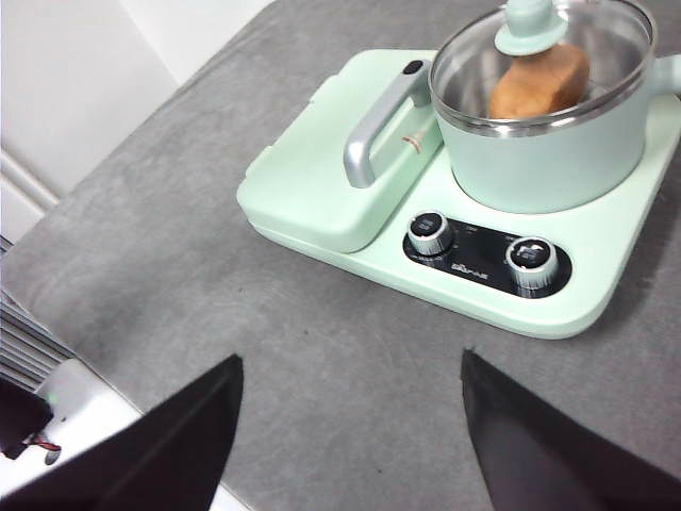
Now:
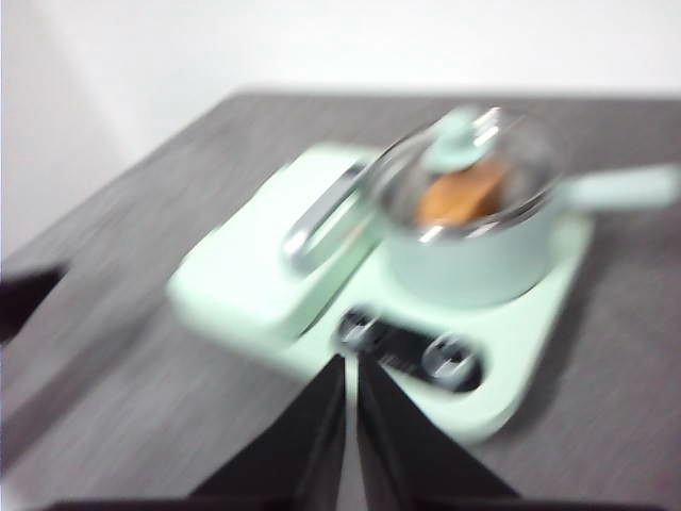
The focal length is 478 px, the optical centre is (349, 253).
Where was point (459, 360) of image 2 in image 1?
[539, 263]
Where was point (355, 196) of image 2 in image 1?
[417, 95]
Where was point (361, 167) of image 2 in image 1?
[422, 62]
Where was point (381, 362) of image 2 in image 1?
[452, 270]
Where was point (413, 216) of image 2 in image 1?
[484, 111]
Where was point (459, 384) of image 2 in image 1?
[538, 288]
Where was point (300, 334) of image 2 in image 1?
[368, 244]
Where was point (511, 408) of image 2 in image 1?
[596, 309]
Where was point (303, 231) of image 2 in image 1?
[364, 136]
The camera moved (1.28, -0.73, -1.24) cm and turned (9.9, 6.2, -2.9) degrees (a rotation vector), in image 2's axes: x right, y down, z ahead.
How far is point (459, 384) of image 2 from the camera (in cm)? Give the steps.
In image 1: (538, 288)
Lens distortion: small
Corrected for the turn = (538, 288) rotated by (-9.9, -6.2, 2.9) degrees = (481, 378)
Parallax in x = 481 - 459 = 22 px
Pixels from centre = 481 - 349 = 132 px
Depth = (focal length * move right - pixels from centre * move ahead) / parallax = (478 * 1.28 - 132 * (-1.24)) / 22 = (611.84 - (-163.68)) / 22 = 775.52 / 22 = 35.3 cm
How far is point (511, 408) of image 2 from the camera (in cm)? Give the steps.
In image 1: (596, 309)
Lens distortion: small
Corrected for the turn = (596, 309) rotated by (-9.9, -6.2, 2.9) degrees = (536, 402)
Parallax in x = 536 - 511 = 25 px
Pixels from centre = 536 - 349 = 187 px
Depth = (focal length * move right - pixels from centre * move ahead) / parallax = (478 * 1.28 - 187 * (-1.24)) / 25 = (611.84 - (-231.88)) / 25 = 843.72 / 25 = 33.7 cm
